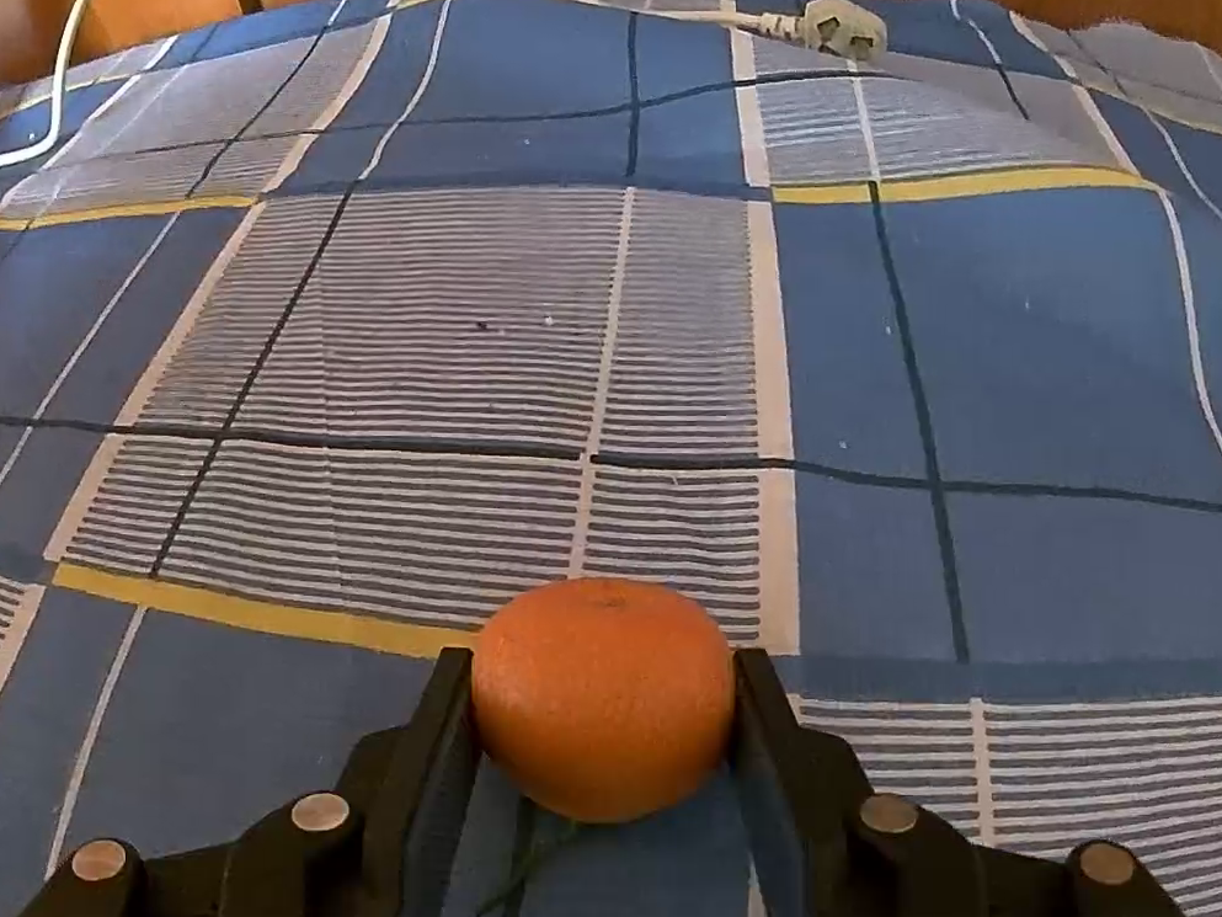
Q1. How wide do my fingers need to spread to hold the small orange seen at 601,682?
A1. About 0.037 m.

